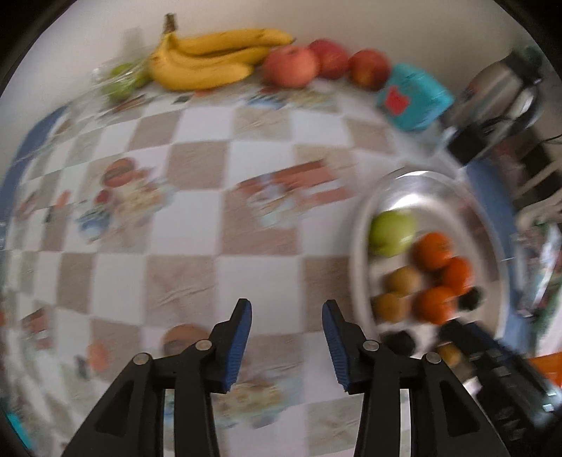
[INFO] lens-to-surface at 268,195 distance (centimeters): 18.9
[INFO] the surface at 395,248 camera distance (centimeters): 15.8
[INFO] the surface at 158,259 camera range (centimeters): 16.1
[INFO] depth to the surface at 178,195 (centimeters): 18.0
